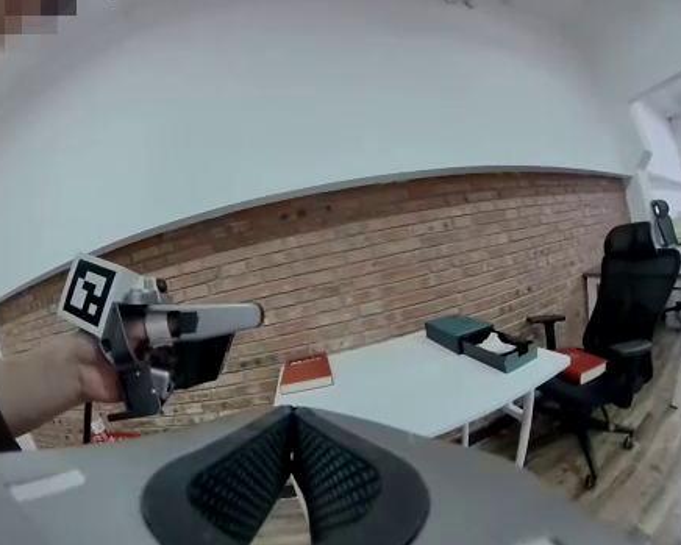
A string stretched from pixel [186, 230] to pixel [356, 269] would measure 77.7 cm.
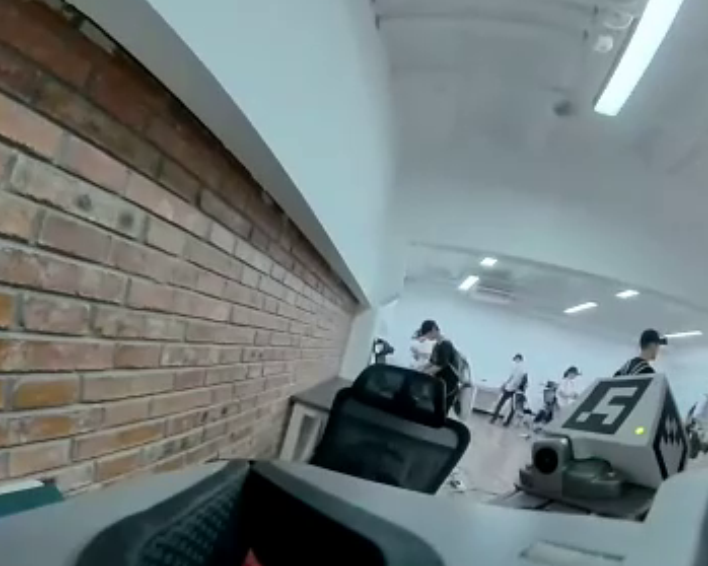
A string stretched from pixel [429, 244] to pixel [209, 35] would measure 270.9 cm.
